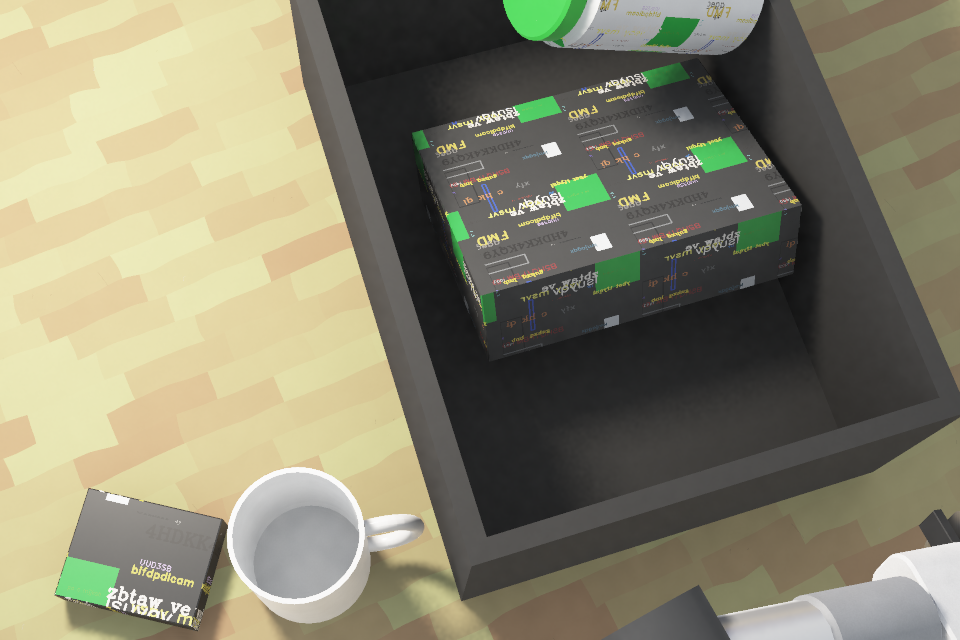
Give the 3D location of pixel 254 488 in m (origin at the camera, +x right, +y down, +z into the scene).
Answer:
(-0.134, 0.100, 0.797)

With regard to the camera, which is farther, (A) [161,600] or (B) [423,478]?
(B) [423,478]

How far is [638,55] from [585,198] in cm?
20.2

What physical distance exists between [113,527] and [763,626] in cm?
45.4

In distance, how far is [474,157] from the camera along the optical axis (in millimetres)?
912

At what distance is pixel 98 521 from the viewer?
2.862 ft

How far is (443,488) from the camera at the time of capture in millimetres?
774

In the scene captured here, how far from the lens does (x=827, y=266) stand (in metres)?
0.881

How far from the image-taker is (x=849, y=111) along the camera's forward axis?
1.023m

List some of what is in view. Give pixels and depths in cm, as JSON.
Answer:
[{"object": "mug", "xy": [308, 543], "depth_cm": 89.9}]

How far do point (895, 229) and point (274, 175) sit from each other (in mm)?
459

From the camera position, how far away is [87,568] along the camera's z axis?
86.3cm

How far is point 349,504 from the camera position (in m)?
0.821

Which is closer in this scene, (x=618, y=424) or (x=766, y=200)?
(x=766, y=200)

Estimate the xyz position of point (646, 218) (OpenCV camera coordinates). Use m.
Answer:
(0.106, -0.065, 0.858)

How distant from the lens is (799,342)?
96.0 centimetres

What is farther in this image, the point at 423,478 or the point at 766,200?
the point at 423,478

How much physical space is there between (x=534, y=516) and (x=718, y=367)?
0.170 meters
